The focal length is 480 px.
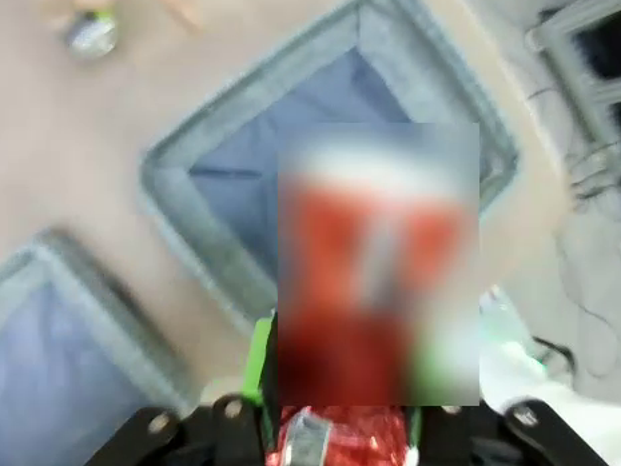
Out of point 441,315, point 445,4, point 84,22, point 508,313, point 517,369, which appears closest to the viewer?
point 441,315

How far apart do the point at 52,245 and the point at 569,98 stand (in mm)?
1763

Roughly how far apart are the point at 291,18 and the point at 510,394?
0.481m

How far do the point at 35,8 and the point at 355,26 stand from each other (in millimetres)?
315

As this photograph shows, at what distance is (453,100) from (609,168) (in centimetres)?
144.3

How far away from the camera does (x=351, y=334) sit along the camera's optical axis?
0.111m

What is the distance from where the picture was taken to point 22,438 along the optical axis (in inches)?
15.30

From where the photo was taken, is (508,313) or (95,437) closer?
(95,437)

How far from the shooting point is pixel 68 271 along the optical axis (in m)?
0.328

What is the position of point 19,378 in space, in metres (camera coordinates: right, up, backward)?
(-0.276, -0.139, -0.388)

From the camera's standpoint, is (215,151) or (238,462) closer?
(238,462)

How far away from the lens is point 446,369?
0.111m

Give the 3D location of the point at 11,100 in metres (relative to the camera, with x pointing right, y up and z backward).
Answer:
(-0.278, 0.121, -0.378)

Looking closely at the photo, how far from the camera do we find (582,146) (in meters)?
1.583

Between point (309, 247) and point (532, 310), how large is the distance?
1.639 metres

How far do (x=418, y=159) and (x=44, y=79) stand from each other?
1.332ft

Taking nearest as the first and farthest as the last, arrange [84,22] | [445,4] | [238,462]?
[238,462] < [84,22] < [445,4]

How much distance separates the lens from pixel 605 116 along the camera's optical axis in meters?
1.449

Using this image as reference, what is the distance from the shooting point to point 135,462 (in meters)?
0.090

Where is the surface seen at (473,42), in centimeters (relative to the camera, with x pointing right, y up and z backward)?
(17.9, 20.9, -48.4)

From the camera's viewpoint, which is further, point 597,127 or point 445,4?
point 597,127

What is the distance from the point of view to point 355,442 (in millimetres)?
126

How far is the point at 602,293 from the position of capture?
1.626 metres
